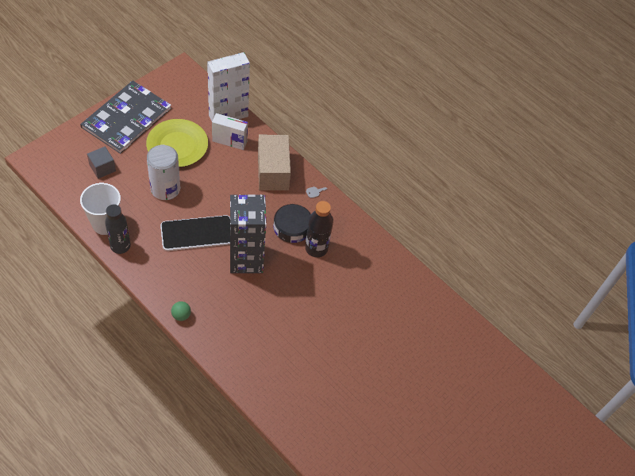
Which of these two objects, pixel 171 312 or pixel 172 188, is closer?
pixel 171 312

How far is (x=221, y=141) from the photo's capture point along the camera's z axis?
6.620 ft

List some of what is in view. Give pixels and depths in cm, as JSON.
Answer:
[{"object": "cup", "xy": [98, 204], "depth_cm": 186.3}, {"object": "box", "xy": [228, 86], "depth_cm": 195.9}]

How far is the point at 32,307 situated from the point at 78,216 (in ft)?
2.631

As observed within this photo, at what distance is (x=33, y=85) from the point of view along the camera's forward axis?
3029 mm

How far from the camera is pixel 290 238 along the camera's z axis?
1.877 m

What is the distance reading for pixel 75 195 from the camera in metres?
1.913

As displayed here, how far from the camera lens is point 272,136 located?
196.5 centimetres

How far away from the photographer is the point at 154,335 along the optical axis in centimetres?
255.9

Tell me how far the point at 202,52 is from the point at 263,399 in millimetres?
1818

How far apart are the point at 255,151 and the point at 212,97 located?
159mm

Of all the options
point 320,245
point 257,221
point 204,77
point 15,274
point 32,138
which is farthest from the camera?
point 32,138

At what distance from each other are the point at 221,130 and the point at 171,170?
0.198 metres

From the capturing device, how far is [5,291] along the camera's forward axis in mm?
2592

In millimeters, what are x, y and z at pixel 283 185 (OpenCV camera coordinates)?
(-76, -119, 1952)

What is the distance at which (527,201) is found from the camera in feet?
9.664

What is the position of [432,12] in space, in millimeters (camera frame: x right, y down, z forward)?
(455, -889, 3407)

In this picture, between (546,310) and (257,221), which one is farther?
(546,310)
